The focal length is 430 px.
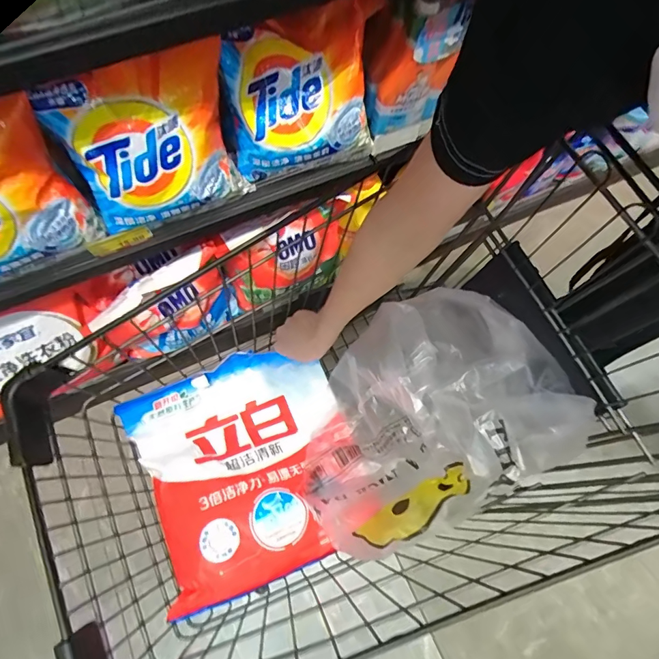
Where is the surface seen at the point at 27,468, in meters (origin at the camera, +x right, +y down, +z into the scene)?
(-0.268, 0.123, 0.379)

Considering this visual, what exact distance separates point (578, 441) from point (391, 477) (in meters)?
0.220

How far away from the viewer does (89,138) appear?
0.531 metres

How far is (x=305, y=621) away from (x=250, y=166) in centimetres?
92.1

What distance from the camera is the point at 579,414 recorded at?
42.2 cm

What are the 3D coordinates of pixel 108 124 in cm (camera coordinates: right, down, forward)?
(-27.0, -25.0, 52.0)

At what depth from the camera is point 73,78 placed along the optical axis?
462 mm

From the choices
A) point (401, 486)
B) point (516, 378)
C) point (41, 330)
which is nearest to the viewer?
point (516, 378)

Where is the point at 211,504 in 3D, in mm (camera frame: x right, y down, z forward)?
(-152, 224, 547)

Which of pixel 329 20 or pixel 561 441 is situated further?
pixel 329 20

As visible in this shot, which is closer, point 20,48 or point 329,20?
point 20,48

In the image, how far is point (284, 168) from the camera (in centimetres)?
69.4

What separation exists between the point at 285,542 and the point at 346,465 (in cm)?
12.3

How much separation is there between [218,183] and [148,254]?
184 mm

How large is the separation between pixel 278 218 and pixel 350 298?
0.404 meters

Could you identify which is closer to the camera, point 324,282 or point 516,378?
point 516,378

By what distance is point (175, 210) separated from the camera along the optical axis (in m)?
0.647

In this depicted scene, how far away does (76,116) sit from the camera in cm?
52.0

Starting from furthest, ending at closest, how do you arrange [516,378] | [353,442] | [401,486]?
[353,442] → [401,486] → [516,378]

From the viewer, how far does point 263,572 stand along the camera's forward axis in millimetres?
538

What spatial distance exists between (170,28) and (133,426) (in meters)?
0.485

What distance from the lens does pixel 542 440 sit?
406mm

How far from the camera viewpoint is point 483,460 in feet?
1.363
